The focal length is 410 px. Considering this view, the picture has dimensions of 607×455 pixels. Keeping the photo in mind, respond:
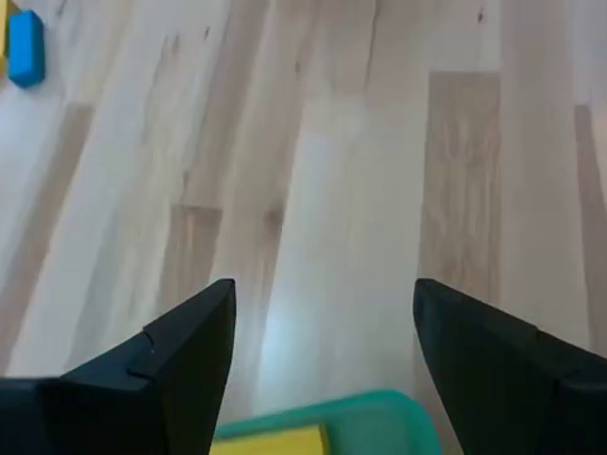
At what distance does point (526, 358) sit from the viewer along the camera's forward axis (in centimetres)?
6.6

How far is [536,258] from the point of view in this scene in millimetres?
239

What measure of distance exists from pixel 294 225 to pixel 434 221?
0.09 meters

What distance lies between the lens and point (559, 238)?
0.24 metres

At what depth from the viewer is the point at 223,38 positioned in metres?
0.34

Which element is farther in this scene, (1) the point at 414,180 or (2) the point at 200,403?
(1) the point at 414,180

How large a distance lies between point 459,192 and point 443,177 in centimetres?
1.4

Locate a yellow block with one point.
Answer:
(272, 441)

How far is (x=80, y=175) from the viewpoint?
312 mm

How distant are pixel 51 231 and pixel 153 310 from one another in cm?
11.0

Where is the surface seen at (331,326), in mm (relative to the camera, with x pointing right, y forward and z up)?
(17, 244, -59)

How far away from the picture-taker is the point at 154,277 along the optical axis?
0.27m

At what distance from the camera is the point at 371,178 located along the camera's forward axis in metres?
0.27

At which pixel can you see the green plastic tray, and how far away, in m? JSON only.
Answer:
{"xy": [385, 407], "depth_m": 0.225}

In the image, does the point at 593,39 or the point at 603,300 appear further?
the point at 593,39

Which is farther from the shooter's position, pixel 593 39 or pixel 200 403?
pixel 593 39

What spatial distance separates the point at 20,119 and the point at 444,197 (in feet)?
1.15

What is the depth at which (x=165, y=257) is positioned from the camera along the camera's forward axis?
27.6 cm

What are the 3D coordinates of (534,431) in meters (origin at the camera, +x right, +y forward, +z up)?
(0.035, 0.062, -0.031)
